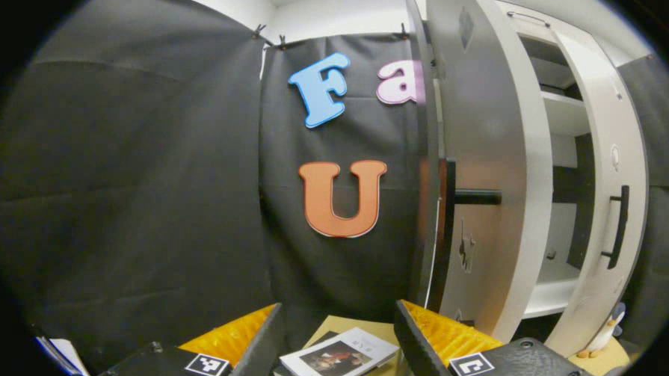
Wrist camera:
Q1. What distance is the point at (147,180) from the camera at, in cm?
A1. Approximately 51.3 centimeters

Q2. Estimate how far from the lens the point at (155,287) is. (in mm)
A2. Approximately 485 millimeters

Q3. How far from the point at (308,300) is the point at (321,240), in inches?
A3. Approximately 13.7 inches

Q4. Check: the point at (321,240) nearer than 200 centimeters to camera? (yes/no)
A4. Yes

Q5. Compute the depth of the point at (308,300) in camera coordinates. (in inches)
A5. Approximately 39.0 inches

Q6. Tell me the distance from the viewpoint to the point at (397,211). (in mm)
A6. Approximately 909 millimeters

